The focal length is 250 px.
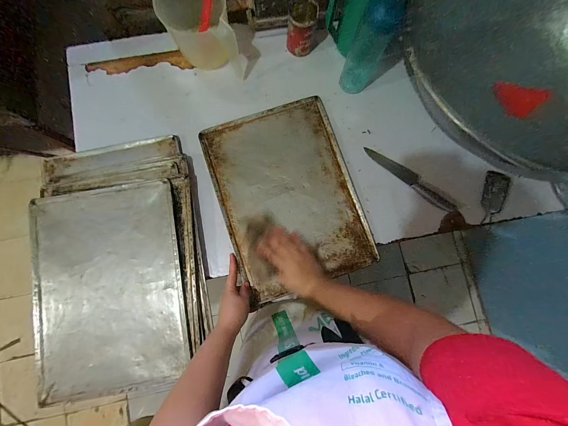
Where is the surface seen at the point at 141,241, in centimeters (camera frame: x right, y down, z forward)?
(-33.7, 6.7, 58.8)

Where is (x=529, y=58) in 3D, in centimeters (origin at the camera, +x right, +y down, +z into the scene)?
(71.7, -45.1, 72.3)

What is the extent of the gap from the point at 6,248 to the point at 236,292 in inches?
65.67

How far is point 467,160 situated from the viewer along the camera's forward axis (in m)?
0.64

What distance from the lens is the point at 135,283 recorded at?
57.0 centimetres

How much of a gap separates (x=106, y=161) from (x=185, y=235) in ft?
0.92

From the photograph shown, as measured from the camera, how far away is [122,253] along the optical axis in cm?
58.4

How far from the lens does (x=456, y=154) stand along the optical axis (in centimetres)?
66.1

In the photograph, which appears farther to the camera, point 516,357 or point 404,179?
point 404,179

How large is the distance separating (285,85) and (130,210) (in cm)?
51.0

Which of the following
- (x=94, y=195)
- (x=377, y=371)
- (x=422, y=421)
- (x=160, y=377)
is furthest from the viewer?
(x=94, y=195)

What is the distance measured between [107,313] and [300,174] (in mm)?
546

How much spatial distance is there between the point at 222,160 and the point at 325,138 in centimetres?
27.0

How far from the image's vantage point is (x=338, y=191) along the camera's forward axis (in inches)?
24.34

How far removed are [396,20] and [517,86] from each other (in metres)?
0.52

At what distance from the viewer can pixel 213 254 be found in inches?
23.95

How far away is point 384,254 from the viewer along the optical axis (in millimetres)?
597

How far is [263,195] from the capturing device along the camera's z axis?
61.6 cm

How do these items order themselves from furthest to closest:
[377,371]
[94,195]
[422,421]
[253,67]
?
[253,67] > [94,195] > [377,371] > [422,421]

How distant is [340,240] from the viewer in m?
0.60

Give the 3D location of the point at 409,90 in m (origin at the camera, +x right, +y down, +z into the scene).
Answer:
(0.345, -0.335, 0.680)

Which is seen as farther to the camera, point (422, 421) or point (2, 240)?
point (2, 240)

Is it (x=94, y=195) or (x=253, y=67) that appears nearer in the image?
(x=94, y=195)
